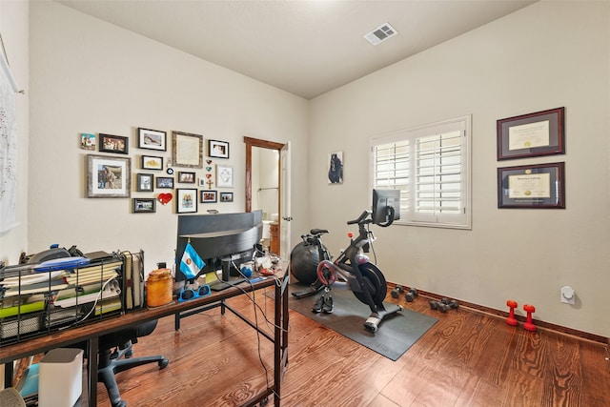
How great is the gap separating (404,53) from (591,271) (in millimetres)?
2996

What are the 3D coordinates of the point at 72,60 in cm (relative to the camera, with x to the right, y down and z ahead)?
(-229, -141, 240)

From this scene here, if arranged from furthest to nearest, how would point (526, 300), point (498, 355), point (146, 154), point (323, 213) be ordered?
point (323, 213) → point (146, 154) → point (526, 300) → point (498, 355)

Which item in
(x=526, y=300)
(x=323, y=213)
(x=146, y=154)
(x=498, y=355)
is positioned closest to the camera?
(x=498, y=355)

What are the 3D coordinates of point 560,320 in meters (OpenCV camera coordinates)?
(2.34, 1.07, 2.23)

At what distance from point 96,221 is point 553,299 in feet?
14.9

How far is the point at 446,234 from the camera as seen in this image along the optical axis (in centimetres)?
293

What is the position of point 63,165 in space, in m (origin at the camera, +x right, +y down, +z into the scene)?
(-2.33, -0.37, 2.35)

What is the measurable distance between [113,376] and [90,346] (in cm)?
92

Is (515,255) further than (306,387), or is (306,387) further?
(515,255)

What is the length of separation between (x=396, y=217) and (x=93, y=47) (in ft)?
11.9

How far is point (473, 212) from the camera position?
273 cm

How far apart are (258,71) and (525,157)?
3.47 metres

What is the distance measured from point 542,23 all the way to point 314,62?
94.6 inches

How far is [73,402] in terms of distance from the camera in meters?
0.98

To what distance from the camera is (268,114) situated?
159 inches

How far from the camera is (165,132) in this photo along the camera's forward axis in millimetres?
2961

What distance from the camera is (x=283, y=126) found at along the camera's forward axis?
168 inches

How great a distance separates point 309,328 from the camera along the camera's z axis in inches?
91.3

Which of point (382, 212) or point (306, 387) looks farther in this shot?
point (382, 212)

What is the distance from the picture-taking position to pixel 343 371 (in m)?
1.74

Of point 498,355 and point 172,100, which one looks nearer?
point 498,355

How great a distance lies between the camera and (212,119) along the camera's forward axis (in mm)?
3373
